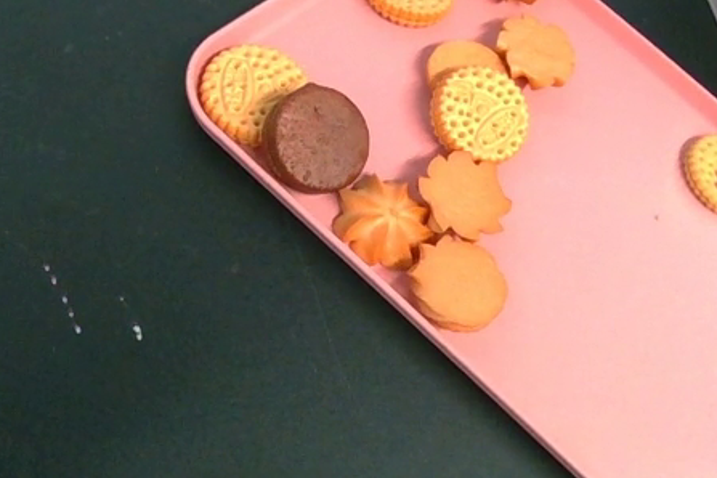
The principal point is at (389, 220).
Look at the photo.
Operator: What are the coordinates, in cm, of the dark brown cookie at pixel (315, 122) in a camera-centered frame with axes x right, y up, z forward?
Robot: -3.0, 3.9, 28.0
